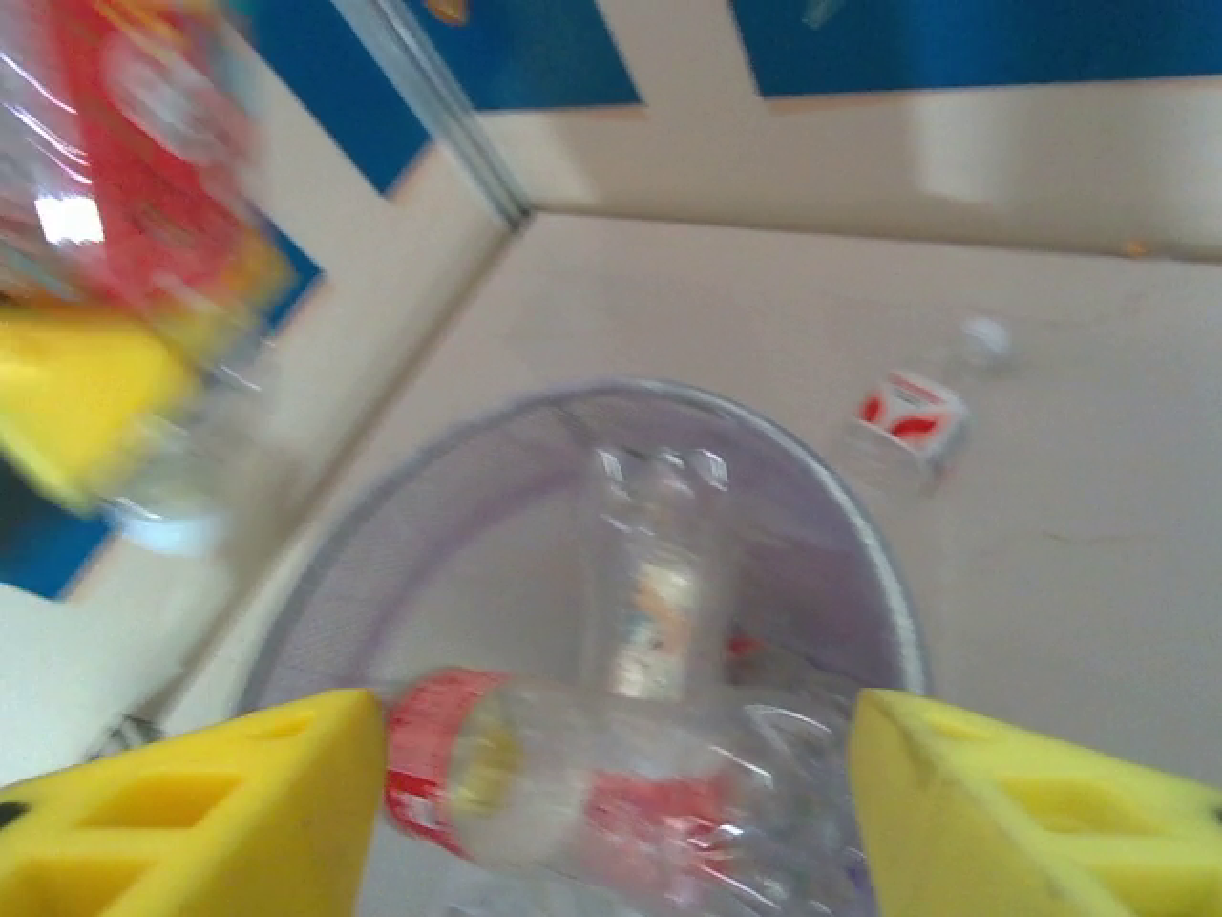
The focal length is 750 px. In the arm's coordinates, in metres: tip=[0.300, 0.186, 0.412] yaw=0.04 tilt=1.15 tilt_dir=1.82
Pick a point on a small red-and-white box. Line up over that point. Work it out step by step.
Small red-and-white box: at (913, 415)
Going straight down, the gripper lands: below the image
Gap right in the image ≈ 0.056 m
Gap up in the image ≈ 0.282 m
Image right, in the arm's axes = (cos(yaw), sin(yaw)) = (cos(0.04), sin(0.04)) = (0.999, 0.040)
Image up, in the arm's axes = (-sin(yaw), cos(yaw)) = (-0.040, 0.999)
Move = gap right * image right + gap up * image up = 0.056 * (0.999, 0.040) + 0.282 * (-0.040, 0.999) = (0.045, 0.284) m
New position = tip + move = (0.300, 0.186) + (0.045, 0.284) = (0.345, 0.470) m
Distance to move = sqrt(0.045^2 + 0.284^2) = 0.288 m
Lined up before moving (within 0.02 m)? 0.288 >= 0.02, so no
